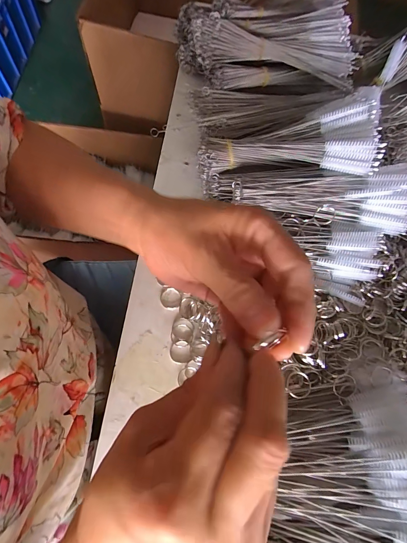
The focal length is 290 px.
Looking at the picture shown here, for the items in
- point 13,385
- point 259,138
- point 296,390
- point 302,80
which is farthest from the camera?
point 302,80

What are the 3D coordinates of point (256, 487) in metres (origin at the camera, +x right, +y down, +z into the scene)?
(0.019, 0.078, 0.105)

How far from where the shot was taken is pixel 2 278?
0.184 metres

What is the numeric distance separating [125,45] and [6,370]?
0.713m

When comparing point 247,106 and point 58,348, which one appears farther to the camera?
point 247,106

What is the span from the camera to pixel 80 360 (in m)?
0.271

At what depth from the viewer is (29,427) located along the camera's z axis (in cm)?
18.2

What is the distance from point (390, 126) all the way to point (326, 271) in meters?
0.238

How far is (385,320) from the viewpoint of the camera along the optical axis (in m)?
0.329

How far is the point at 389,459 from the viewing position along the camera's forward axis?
24.4 cm

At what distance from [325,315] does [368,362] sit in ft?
0.214

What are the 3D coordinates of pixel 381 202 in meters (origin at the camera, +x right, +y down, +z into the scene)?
(0.198, -0.076, 0.324)

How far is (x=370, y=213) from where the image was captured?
0.334 meters

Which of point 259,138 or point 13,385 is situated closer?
point 13,385

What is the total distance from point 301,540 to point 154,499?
0.228m

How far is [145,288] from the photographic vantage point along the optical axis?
1.097 feet

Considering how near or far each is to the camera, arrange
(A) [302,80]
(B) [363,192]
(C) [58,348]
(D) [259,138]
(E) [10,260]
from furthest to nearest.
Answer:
(A) [302,80], (D) [259,138], (B) [363,192], (C) [58,348], (E) [10,260]

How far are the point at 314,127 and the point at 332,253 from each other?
0.490 feet

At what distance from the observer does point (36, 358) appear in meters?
0.198

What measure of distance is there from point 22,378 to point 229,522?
14.8 centimetres

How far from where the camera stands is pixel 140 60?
2.150ft

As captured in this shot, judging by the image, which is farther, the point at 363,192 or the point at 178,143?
the point at 178,143

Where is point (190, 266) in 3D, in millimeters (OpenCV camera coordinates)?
(-7, -3, 161)
